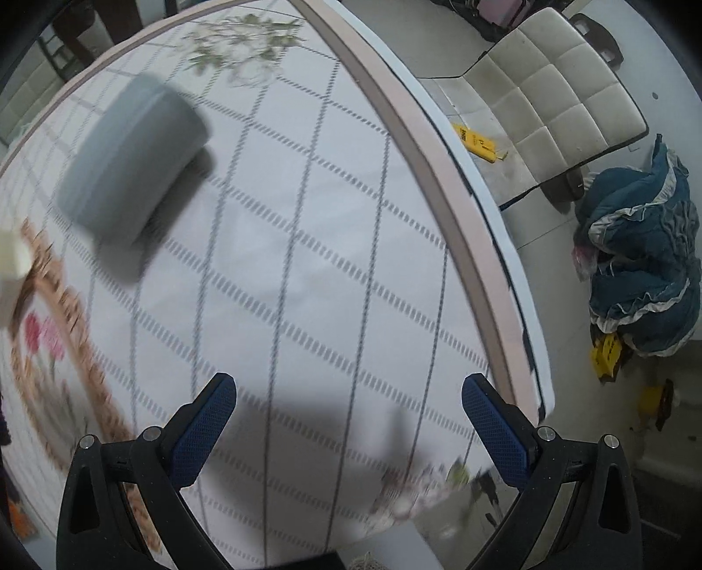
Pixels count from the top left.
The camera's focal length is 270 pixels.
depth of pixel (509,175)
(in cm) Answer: 55.6 centimetres
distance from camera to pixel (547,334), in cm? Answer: 107.0 centimetres
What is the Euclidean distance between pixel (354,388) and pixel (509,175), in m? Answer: 0.673 metres
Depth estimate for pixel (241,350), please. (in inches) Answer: 6.7 inches
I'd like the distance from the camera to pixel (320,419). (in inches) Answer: 7.0 inches
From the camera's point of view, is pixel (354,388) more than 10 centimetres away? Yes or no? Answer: yes
